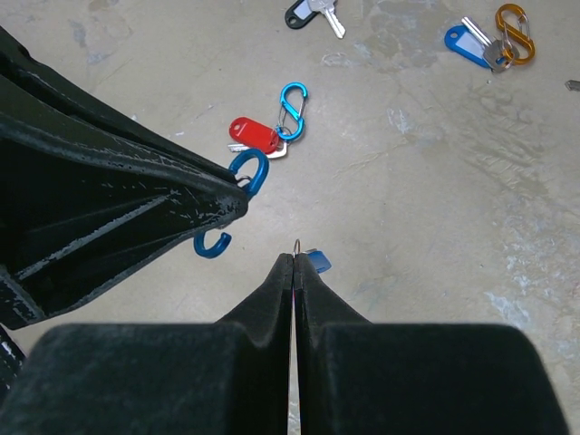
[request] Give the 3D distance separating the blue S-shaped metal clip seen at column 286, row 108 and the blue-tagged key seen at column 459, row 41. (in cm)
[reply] approx. 14.6 centimeters
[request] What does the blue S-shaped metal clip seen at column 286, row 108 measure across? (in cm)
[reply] approx. 1.9 centimeters
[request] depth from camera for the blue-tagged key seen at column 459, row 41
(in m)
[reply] approx. 0.277 meters
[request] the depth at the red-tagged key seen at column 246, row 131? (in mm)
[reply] approx. 301 millimeters
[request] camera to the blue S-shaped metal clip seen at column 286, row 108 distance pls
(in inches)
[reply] approx. 11.6 inches
